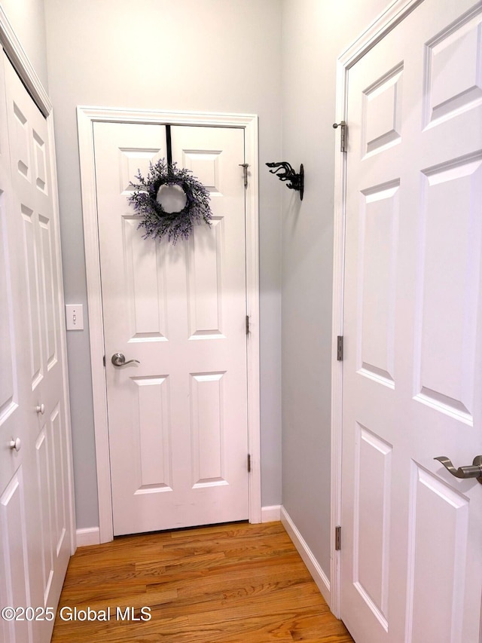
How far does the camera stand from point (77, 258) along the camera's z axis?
209 centimetres

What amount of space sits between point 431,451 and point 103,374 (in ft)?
5.27

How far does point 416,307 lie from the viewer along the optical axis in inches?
46.3

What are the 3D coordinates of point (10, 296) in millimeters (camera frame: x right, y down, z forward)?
(-699, -76, 1272)

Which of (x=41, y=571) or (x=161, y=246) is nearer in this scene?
(x=41, y=571)

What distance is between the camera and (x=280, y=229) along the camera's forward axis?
2283 mm

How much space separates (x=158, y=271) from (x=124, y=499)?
4.06 ft

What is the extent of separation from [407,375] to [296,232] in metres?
1.04

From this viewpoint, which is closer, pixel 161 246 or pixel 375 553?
pixel 375 553

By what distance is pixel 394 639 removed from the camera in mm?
1330

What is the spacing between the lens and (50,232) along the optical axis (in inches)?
74.2

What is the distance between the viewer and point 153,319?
2.20 meters

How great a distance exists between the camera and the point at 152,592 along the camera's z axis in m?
1.89

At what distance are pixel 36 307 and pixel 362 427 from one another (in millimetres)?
1300

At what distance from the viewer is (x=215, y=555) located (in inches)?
84.3

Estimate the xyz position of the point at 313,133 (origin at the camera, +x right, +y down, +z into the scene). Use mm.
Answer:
(315, -812, 1813)

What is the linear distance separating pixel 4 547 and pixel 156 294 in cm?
131

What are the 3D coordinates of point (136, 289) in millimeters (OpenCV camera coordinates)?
(-538, -167, 2158)

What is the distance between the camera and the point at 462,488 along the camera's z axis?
102 cm

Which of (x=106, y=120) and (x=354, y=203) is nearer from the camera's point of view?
(x=354, y=203)

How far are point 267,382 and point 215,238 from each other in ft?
2.78
